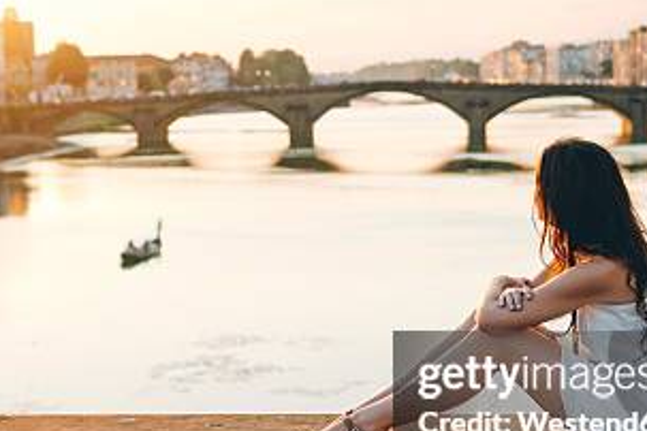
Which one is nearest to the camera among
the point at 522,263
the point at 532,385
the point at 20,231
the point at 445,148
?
the point at 532,385

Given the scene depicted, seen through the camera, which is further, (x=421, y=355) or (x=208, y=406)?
(x=208, y=406)

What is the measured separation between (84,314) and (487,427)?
15.2 meters

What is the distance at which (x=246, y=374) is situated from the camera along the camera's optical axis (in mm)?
13970

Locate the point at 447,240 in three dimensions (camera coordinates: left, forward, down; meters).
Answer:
(-2.11, 25.73, 0.42)

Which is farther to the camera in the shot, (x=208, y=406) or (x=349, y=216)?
(x=349, y=216)

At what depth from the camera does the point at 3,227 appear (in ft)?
95.9

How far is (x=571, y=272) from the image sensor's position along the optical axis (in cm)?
314

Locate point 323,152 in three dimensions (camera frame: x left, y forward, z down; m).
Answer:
(0.00, 57.50, -2.41)

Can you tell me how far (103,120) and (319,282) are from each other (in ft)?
196

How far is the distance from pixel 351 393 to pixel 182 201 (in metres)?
22.0

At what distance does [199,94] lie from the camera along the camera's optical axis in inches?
2391

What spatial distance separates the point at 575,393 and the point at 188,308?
15.3 metres

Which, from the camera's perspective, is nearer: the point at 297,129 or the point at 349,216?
the point at 349,216

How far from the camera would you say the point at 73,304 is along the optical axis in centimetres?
1917

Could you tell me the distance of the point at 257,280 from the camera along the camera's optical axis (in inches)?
816

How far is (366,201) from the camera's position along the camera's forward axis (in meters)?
34.2

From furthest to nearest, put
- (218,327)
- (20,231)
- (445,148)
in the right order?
(445,148)
(20,231)
(218,327)

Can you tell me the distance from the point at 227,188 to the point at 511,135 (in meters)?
32.6

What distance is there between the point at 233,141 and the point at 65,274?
44206mm

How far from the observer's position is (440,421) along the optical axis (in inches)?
126

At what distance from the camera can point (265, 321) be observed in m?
17.1

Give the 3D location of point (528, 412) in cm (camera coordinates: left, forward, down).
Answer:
(-45, 333, 44)
